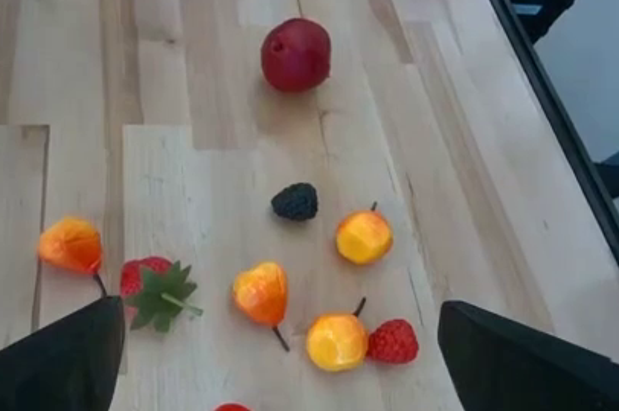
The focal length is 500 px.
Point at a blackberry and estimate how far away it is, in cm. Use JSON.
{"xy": [295, 203], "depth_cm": 28.5}
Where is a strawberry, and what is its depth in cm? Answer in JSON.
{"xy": [153, 283], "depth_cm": 23.6}
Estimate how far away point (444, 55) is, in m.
0.388
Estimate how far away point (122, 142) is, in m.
0.304
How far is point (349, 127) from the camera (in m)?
0.339
